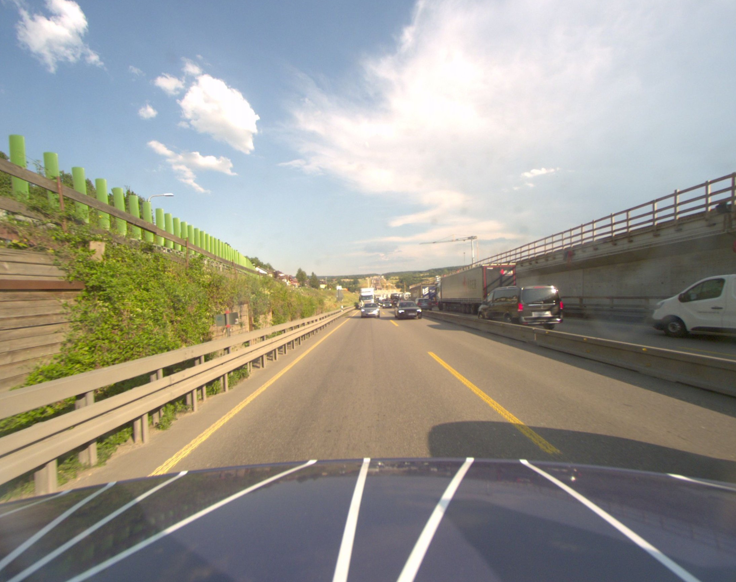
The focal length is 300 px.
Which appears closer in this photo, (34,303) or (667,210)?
(34,303)

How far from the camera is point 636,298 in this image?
16.8 m

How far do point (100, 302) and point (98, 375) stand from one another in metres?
0.96

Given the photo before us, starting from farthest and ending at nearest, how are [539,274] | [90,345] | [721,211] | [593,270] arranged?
[539,274] > [593,270] > [721,211] > [90,345]

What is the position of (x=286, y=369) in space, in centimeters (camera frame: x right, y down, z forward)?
(-210, 204, 774)

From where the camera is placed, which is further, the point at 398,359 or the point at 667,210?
the point at 667,210

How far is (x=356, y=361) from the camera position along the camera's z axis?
838cm

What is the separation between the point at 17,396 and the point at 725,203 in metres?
21.7

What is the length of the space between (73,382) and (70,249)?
174cm

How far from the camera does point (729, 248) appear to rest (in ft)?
41.7

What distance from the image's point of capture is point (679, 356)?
8.44 feet

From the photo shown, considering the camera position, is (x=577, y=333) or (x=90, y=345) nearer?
(x=90, y=345)

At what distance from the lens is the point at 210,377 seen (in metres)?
4.74

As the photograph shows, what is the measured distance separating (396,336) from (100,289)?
10965mm

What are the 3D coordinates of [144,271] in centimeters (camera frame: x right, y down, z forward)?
(-411, -34, 561)

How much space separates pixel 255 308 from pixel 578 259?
22593 millimetres

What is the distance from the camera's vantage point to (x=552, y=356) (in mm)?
8114

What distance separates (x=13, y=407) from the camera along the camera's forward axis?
3.17m

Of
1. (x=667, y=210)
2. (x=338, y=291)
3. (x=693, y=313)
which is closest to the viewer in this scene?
(x=693, y=313)

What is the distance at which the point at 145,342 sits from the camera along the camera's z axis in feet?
15.0

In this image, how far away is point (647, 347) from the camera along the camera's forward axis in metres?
8.71

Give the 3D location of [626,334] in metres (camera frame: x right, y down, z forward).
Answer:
(9.87, 1.68, 11.60)

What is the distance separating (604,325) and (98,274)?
729 inches
